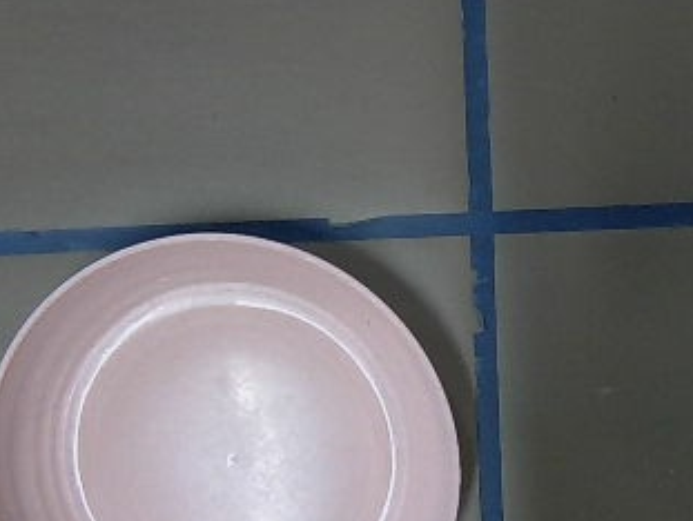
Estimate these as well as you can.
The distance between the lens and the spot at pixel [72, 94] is 459 millimetres.
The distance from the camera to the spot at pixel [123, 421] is 467 millimetres.
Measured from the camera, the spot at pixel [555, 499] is 446 millimetres away.
